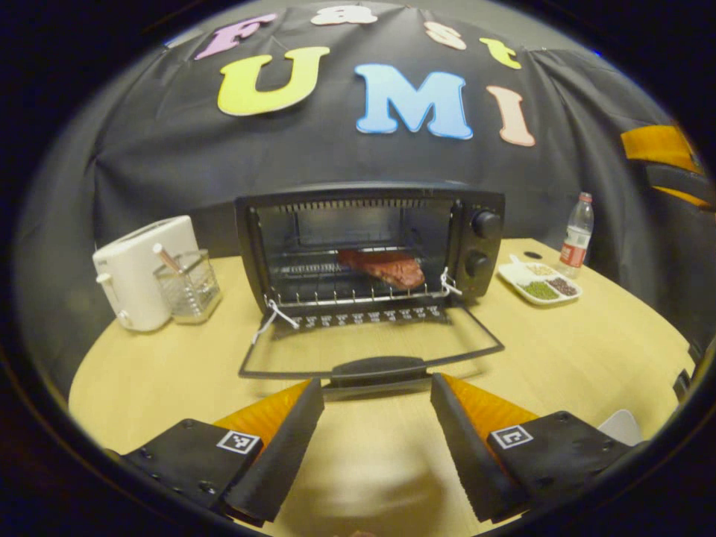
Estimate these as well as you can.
[request] Of the surface at x=487, y=136 and the food @ x=384, y=267, which sits deeper in the scene?
[reply] the surface at x=487, y=136
[request] is the surface at x=435, y=290 behind the surface at x=522, y=274 depth-wise
(yes/no)
[reply] no
[request] Work out how far the surface at x=435, y=290 is from the food @ x=384, y=267.
[reply] roughly 97 millimetres
[request] Estimate the camera's range to the surface at x=324, y=113.
[reply] roughly 522 millimetres
